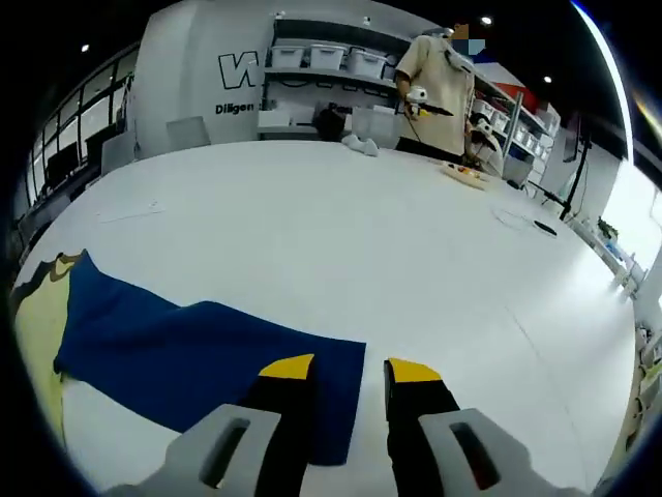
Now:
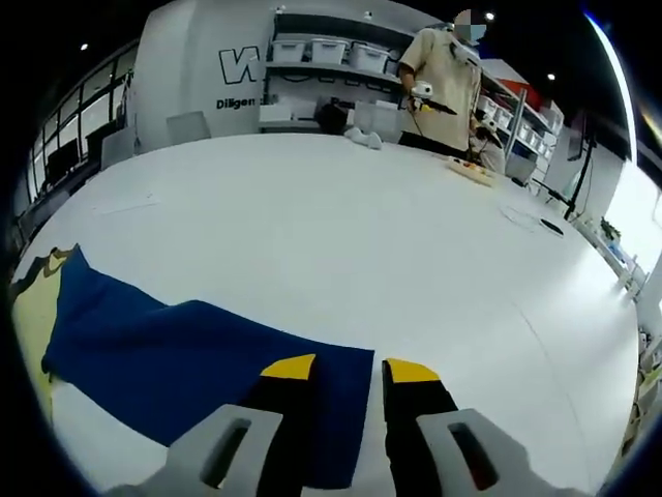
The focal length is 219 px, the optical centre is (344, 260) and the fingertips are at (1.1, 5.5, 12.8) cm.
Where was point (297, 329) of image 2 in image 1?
[301, 325]
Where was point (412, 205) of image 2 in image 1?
[405, 211]
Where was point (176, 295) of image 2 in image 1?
[186, 296]
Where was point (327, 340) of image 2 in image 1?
[328, 335]
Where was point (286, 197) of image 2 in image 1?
[286, 205]
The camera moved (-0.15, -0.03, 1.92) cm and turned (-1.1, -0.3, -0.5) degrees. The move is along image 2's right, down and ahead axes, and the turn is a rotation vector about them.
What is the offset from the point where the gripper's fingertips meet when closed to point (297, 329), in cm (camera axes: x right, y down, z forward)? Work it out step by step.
Same point in image 1: (301, 325)
Lens distortion: small
Without the rotation = (301, 325) rotated by (1.1, 0.3, 0.5) degrees = (302, 320)
Parallax in y = 320 - 329 = -9 px, too small to triangulate
Estimated depth ≈ 13.7 cm
Right of the camera ≈ -3.1 cm
Down from the camera ≈ 4.6 cm
Offset = (right, down, depth) - fingertips = (-3.1, 4.6, 13.7) - (1.1, 5.5, 12.8) = (-4.2, -0.9, 0.9) cm
Between the fingers? maybe
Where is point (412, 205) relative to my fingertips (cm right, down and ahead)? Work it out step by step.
Same point in image 1: (405, 211)
Lens distortion: small
Without the rotation = (405, 211) rotated by (1.1, 0.3, 0.5) degrees = (407, 207)
Parallax in x = 407 - 412 = -5 px, too small to triangulate
Estimated depth ≈ 31.8 cm
Right of the camera ≈ 10.5 cm
Down from the camera ≈ -8.4 cm
Offset = (right, down, depth) - fingertips = (10.5, -8.4, 31.8) - (1.1, 5.5, 12.8) = (9.4, -13.9, 19.0) cm
Between the fingers? no
